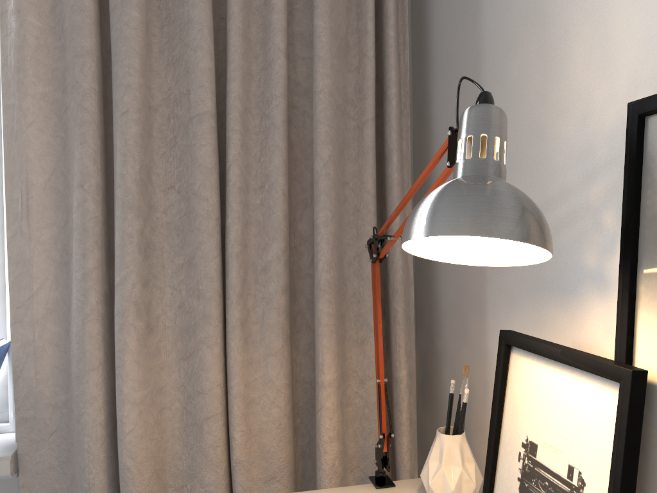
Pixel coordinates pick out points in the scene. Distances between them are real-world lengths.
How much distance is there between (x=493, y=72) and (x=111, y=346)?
91 cm

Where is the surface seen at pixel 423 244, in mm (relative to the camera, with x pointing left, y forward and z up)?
(-118, 708, 0)

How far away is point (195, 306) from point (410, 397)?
1.62ft

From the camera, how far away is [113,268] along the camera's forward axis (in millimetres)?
1182

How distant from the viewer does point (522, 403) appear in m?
0.76

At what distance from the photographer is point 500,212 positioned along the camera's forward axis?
570 millimetres

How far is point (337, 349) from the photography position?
117cm

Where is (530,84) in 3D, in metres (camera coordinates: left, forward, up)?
(-0.32, 0.90, 0.25)

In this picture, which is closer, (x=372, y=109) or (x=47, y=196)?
(x=47, y=196)

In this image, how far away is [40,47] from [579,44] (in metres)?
0.98

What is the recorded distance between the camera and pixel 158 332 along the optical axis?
1152 millimetres

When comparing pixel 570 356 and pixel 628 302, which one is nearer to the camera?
pixel 628 302

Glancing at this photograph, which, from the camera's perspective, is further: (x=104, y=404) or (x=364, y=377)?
(x=364, y=377)

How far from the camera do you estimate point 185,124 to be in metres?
1.16

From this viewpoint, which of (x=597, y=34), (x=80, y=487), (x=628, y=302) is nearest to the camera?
(x=628, y=302)

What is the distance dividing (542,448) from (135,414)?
0.75 m

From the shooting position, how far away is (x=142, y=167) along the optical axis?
1118mm

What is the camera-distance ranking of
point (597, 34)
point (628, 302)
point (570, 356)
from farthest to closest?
point (597, 34)
point (570, 356)
point (628, 302)

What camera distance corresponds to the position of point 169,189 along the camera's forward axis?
117 centimetres

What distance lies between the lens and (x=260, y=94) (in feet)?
4.01

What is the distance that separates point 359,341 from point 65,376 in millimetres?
605

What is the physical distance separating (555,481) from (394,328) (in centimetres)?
57

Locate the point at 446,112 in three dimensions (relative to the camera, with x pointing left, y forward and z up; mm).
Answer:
(-251, 1207, 281)
